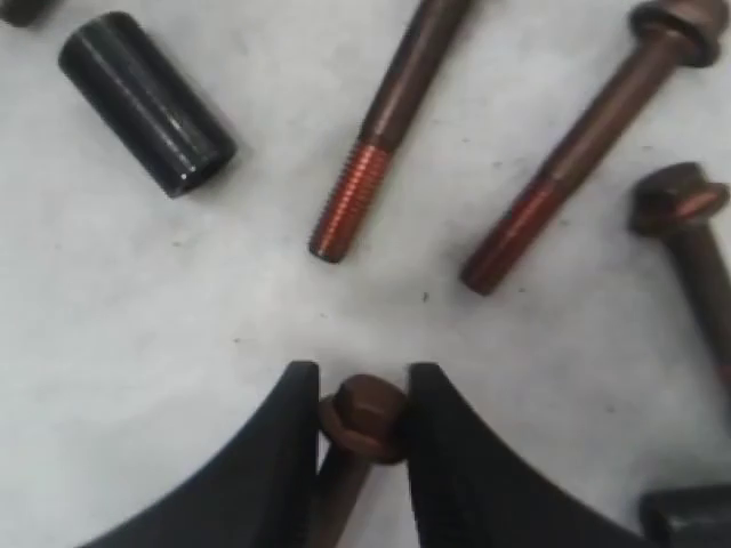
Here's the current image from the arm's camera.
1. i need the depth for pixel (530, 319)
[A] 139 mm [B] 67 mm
A
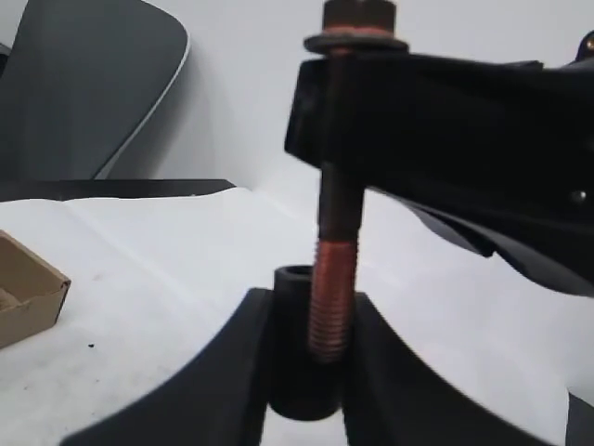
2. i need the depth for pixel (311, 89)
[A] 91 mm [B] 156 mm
A
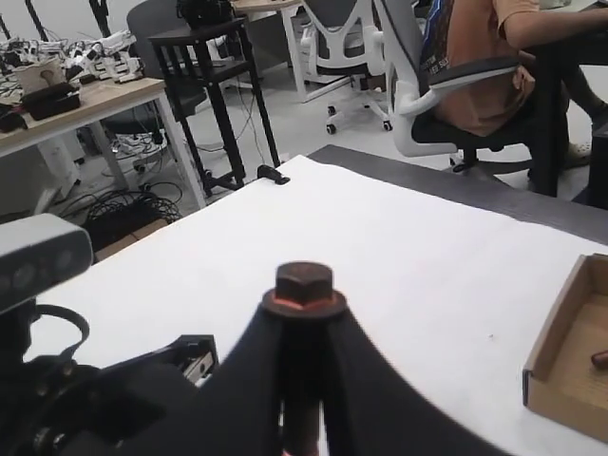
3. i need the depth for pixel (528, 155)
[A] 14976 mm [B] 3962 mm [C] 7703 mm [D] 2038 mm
D
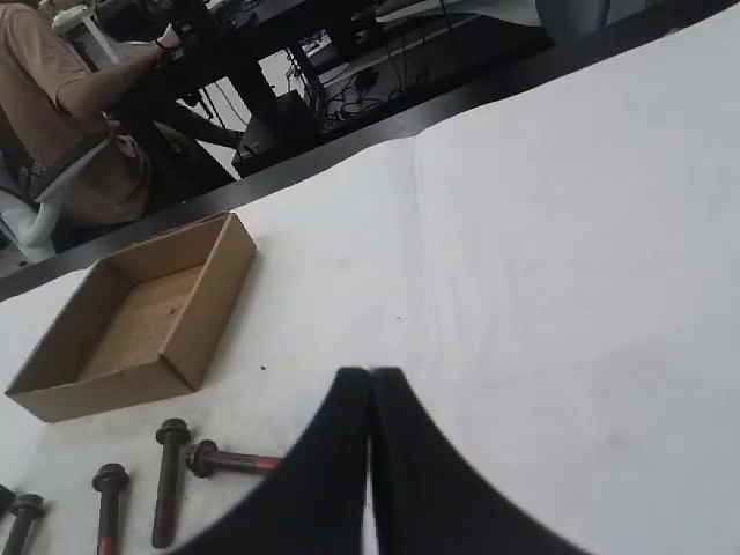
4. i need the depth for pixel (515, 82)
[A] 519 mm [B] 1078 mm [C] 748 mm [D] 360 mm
A
